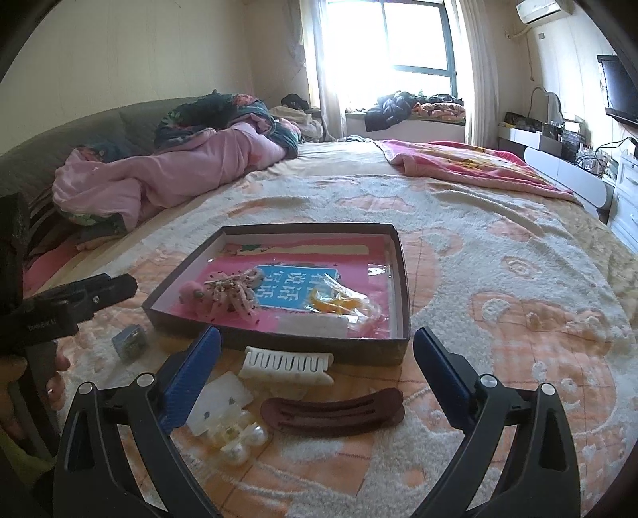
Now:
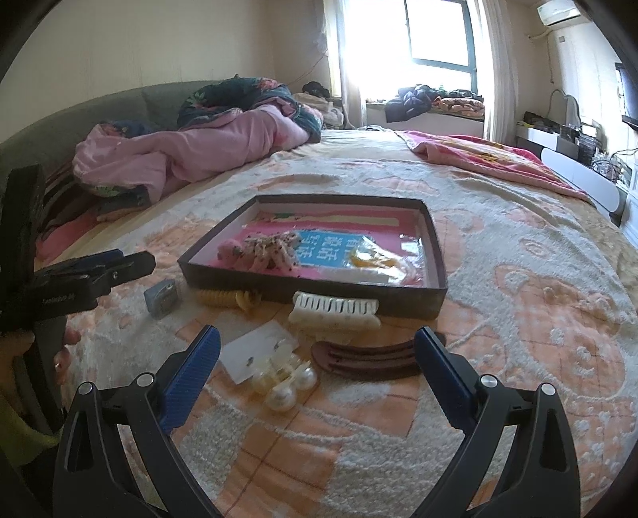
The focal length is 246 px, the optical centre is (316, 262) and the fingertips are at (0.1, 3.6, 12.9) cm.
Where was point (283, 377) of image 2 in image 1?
[232, 435]
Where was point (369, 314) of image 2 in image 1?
[320, 372]
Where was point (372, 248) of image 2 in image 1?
[334, 288]
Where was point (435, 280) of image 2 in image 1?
[400, 321]
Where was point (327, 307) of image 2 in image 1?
[277, 363]
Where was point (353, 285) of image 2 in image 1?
[306, 338]
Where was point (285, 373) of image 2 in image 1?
[235, 432]
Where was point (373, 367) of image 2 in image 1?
[325, 425]
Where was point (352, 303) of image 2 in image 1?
[303, 359]
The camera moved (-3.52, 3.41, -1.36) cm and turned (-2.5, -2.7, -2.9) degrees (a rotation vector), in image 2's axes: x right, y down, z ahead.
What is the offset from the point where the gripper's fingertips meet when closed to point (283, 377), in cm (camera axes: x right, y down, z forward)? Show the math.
Match in image 1: (232, 435)
Lens distortion: too large to triangulate
Depth by eye ≈ 15.4 cm
Right of the camera ≈ -2.3 cm
Down from the camera ≈ 7.9 cm
Offset = (right, down, depth) − fingertips = (-2.3, 7.9, 15.4) − (0.1, 3.6, 12.9) = (-2.4, 4.3, 2.5) cm
Would the fingertips close on that exact spot? no
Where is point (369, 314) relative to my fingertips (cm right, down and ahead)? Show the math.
Match in image 1: (320, 372)
Lens distortion: too large to triangulate
Depth by eye ≈ 18.9 cm
Right of the camera ≈ 4.2 cm
Down from the camera ≈ 4.2 cm
Offset = (right, down, depth) − fingertips = (4.2, 4.2, 18.9) − (0.1, 3.6, 12.9) = (4.1, 0.6, 6.0) cm
Would the fingertips close on that exact spot? no
